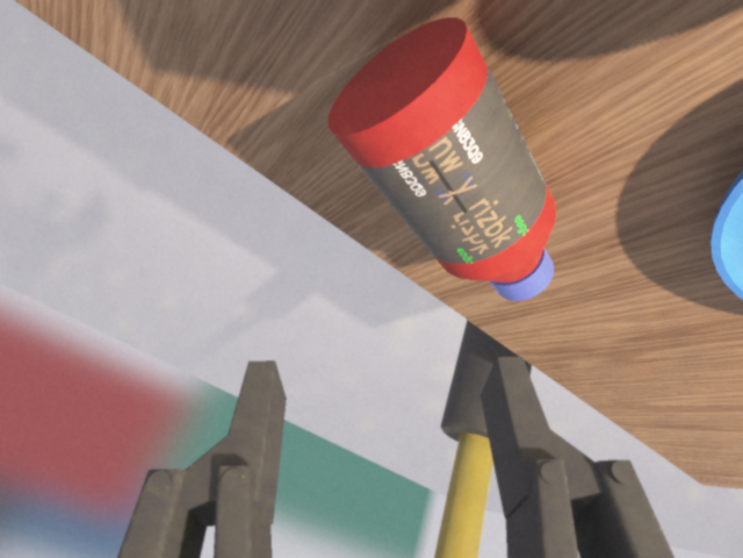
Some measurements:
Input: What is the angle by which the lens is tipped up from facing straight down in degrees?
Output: 61
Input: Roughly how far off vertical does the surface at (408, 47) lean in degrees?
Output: 0
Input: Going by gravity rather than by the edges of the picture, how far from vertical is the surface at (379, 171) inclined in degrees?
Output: 73
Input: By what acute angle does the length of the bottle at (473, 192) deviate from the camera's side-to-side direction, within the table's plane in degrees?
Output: 53
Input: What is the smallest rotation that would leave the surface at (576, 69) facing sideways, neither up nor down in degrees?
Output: 90
